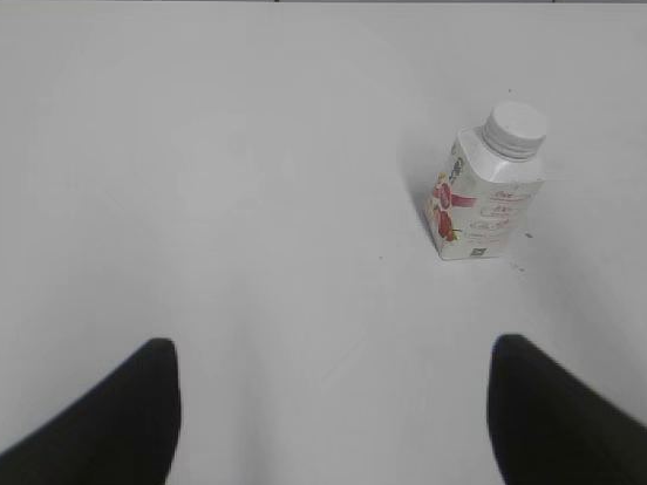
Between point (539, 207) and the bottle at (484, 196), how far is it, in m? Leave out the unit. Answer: 0.132
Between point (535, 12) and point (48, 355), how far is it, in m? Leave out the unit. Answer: 0.635
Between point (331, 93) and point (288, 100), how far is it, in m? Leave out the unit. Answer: 0.044
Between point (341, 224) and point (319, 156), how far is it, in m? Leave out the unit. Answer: 0.080
